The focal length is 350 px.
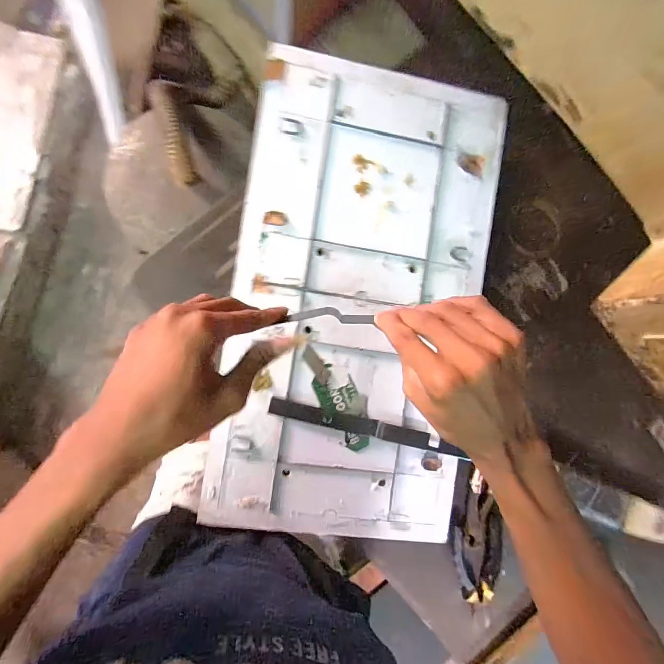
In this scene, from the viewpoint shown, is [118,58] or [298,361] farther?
[118,58]

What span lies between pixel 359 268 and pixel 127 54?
3.505 ft

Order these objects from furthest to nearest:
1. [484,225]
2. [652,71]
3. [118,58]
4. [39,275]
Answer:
[39,275], [118,58], [484,225], [652,71]

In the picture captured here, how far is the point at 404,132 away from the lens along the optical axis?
0.49m

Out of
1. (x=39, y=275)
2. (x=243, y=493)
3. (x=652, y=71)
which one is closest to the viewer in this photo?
(x=652, y=71)

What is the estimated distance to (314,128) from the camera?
463 mm

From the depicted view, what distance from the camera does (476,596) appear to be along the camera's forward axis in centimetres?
50.2

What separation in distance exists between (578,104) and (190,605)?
21.41 inches

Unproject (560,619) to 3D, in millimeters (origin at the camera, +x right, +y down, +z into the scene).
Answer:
(169, 212, 259)

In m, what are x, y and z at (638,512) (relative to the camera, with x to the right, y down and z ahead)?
(0.450, 0.265, 0.515)

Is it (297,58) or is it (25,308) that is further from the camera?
(25,308)

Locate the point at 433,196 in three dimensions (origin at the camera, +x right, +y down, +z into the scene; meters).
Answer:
(0.140, -0.186, 0.482)

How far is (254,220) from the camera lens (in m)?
0.45

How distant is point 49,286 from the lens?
1.16 metres

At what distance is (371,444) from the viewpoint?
1.543 ft

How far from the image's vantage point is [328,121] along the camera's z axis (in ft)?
1.52

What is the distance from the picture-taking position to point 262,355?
252 millimetres

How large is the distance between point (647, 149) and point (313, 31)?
60.1 centimetres

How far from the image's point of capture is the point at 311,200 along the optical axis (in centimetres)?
46.2

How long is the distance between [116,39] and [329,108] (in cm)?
93.0

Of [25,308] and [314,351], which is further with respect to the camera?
[25,308]

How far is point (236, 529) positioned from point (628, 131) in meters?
0.59

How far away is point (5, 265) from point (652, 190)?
141.5 cm
